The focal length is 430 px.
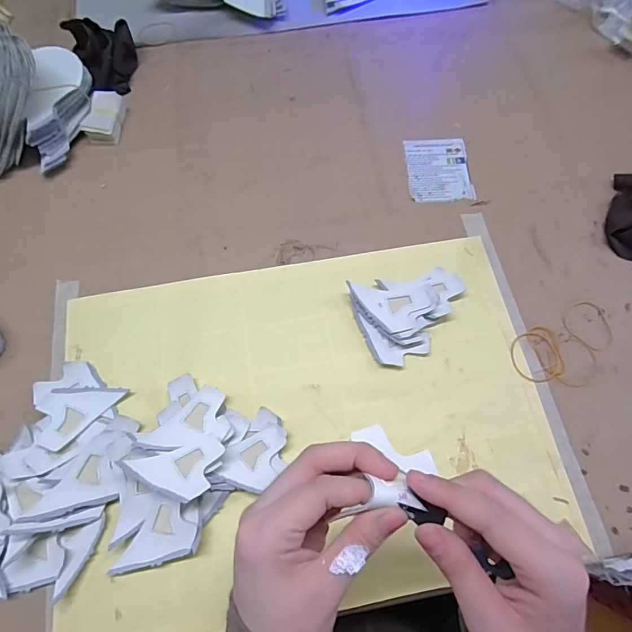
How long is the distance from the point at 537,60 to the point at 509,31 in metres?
0.066

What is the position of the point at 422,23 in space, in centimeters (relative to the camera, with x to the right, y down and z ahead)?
(14.7, -40.3, 59.8)

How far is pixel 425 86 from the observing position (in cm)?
55.9

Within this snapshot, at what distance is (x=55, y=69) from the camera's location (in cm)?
49.2

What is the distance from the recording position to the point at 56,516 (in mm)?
354

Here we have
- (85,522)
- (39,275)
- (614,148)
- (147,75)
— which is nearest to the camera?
(85,522)

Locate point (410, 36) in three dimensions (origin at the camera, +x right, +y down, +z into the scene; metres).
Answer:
(0.128, -0.379, 0.588)

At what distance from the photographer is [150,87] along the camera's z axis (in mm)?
545

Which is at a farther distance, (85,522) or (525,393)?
(525,393)

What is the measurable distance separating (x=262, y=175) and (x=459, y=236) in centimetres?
23.2

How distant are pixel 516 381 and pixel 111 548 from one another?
0.382 m

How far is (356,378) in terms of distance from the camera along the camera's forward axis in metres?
0.415

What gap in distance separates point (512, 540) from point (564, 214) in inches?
15.57

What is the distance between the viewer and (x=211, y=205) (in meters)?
0.484

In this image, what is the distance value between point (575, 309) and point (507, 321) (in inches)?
2.81

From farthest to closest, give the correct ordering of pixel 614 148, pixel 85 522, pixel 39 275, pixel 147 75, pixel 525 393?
pixel 147 75 > pixel 614 148 > pixel 39 275 > pixel 525 393 > pixel 85 522

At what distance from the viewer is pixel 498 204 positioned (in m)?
0.483

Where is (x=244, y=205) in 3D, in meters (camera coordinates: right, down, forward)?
(-0.080, -0.123, 0.483)

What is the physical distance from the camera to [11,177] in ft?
1.623

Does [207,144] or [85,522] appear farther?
[207,144]

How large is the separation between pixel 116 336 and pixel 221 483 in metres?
0.181

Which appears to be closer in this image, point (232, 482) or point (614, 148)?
point (232, 482)

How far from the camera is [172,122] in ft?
1.722
